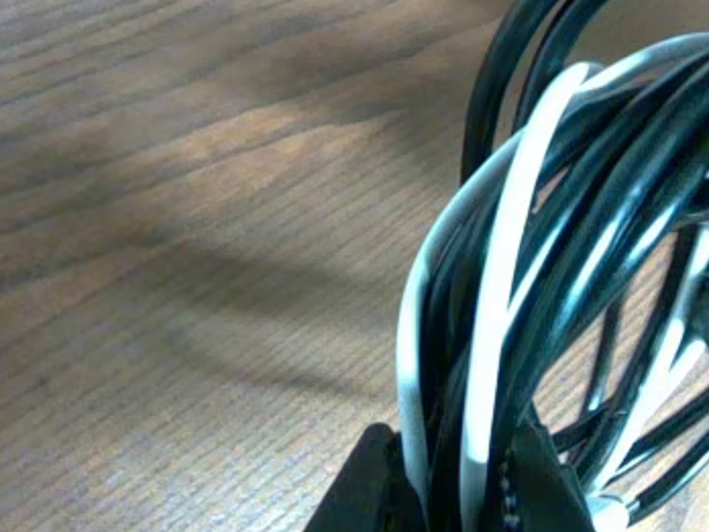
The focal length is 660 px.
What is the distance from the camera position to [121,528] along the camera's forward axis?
8.32 inches

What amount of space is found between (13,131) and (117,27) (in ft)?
0.18

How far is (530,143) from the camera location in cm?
8.6

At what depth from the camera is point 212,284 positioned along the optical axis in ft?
0.78

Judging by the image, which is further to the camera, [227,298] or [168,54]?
[168,54]

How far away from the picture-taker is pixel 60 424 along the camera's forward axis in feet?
0.71

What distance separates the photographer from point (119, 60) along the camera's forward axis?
0.829 feet

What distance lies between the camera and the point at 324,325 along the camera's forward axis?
0.24 meters

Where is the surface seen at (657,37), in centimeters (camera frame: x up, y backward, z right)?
(12.1, -32.5, 15.9)

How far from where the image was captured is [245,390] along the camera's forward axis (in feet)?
0.75

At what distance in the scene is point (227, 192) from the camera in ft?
0.81

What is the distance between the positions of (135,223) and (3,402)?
66 millimetres

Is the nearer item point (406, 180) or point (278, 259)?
point (278, 259)

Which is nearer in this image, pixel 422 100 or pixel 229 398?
pixel 229 398

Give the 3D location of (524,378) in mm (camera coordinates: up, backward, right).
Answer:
(-14, -84, 22)

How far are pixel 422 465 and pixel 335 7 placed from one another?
241mm

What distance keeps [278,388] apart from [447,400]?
15.2 centimetres
